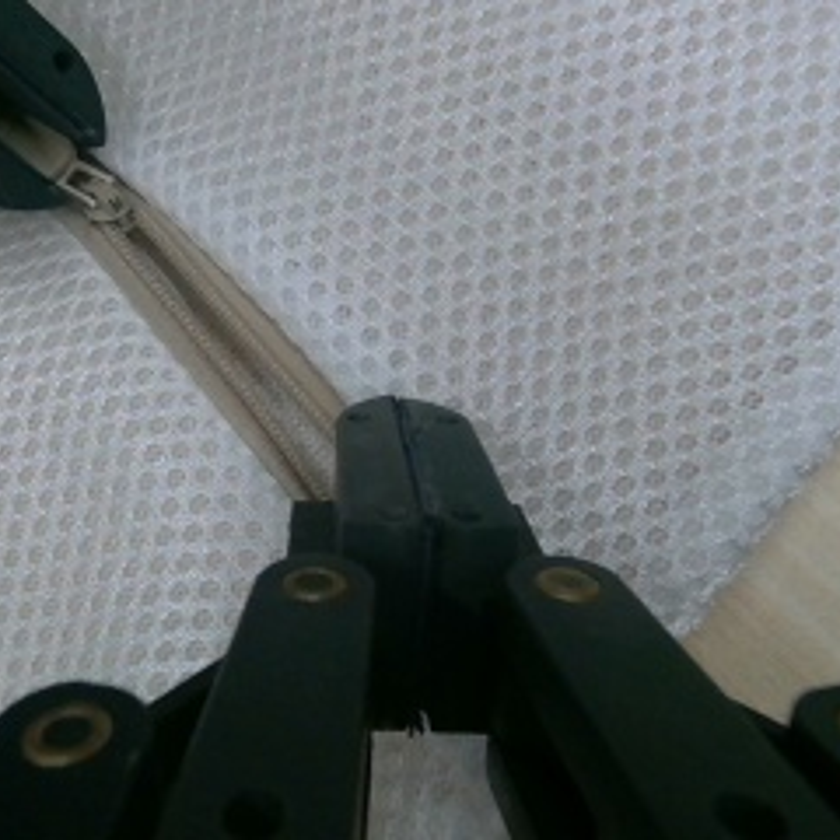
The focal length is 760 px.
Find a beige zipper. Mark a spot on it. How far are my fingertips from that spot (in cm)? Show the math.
Where the fingertips would meet: pixel (390, 478), depth ≈ 11.2 cm
Beige zipper: pixel (274, 393), depth ≈ 11.6 cm
Forward = object depth − fingertip depth = 11.6 − 11.2 = 0.4 cm
Right of the fingertips ≈ -1.7 cm
Down from the fingertips ≈ -1.3 cm
Distance = √(forward² + right² + down²) = √(0.4² + (-1.7)² + (-1.3)²) = 2.2 cm
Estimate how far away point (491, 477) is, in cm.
8.2
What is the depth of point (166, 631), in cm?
11.3
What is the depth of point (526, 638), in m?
0.065
